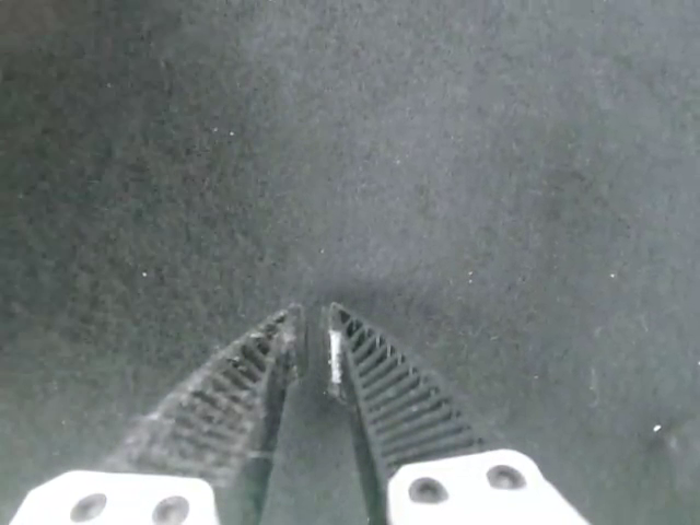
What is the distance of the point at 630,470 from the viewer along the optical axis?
17.3cm

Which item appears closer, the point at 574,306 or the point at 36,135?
the point at 36,135

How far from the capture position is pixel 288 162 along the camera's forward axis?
0.15 m

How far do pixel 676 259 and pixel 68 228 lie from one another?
20.2cm

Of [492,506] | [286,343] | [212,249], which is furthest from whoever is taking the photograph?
[212,249]

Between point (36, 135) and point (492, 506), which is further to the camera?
point (36, 135)

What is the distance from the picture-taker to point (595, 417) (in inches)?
6.71

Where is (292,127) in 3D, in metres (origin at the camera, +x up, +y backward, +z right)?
(0.040, -0.152, -0.016)

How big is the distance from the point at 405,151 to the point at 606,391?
0.11 metres

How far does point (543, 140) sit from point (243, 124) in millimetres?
101

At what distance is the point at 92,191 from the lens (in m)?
0.14

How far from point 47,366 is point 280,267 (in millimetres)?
67

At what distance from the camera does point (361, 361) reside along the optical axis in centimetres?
11.2

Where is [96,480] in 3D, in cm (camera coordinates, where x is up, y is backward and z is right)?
(-3.3, -7.4, -3.7)

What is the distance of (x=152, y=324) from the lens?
140 millimetres

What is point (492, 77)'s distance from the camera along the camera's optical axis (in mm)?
168

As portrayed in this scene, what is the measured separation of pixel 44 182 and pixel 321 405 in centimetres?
9.9

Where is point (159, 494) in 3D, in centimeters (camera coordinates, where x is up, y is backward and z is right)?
(-3.4, -7.2, -2.7)

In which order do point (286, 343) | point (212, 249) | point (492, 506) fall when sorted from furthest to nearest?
point (212, 249), point (286, 343), point (492, 506)

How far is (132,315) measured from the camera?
0.455 feet

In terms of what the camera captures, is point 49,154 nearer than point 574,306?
Yes

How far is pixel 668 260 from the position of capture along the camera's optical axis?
18.1 cm

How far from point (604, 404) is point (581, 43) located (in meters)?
0.13
